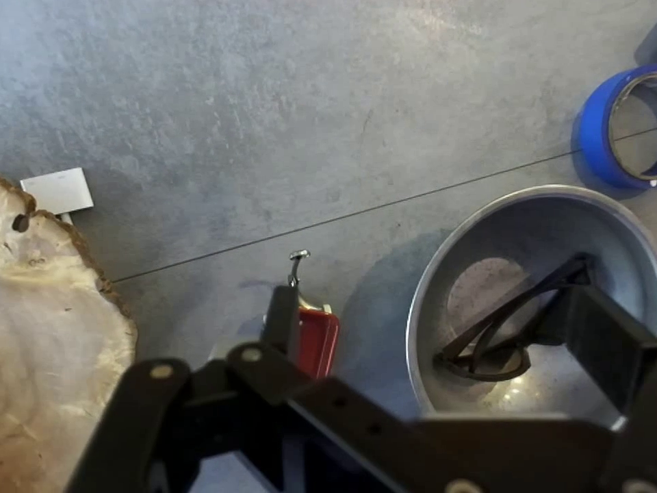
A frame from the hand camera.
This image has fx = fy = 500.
What distance separates the bowl seen at [515, 223] from point [480, 38] in cm? Number only.
Answer:
14.3
State how much farther from the camera point [454, 335] is than point [6, 300]. [cm] Number only.
Answer:
7.0
Using depth, how far is point [502, 23] from point [6, 300] in cm? Number only.
Answer:
39.7
Find the distance between the bowl seen at [515, 223] and the camera. [cm] Number only.
Answer:
36.2
Relative to point [601, 305], how far back does point [480, 38] sit in cm? Number only.
Answer:
23.8
Which of these two is further from the camera: point [502, 23], point [119, 352]?
Answer:
point [502, 23]
distance from camera to point [356, 398] in cm? Number only.
Answer:
9.2
Roughly how far is point [454, 335] from point [119, 352] in the actual scene in cm? Number only.
Answer:
24.3
